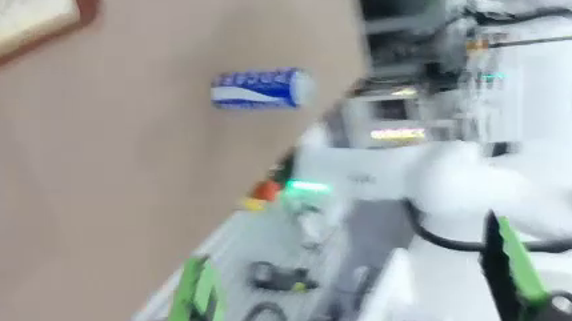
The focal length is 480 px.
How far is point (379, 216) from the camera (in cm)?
363.6
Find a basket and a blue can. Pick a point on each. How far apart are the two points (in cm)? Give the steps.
Basket: pixel (28, 7), depth ~ 27.0 cm
Blue can: pixel (280, 87), depth ~ 60.0 cm
Difference in the image plane ~ 14.4 cm
Depth difference = 60.0 - 27.0 = 33.0 cm
Distance = sqrt(difference in the image plane**2 + depth difference**2) = sqrt(14.4**2 + 33.0**2) = 36.0 cm
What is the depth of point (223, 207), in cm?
67.0
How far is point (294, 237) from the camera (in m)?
1.072
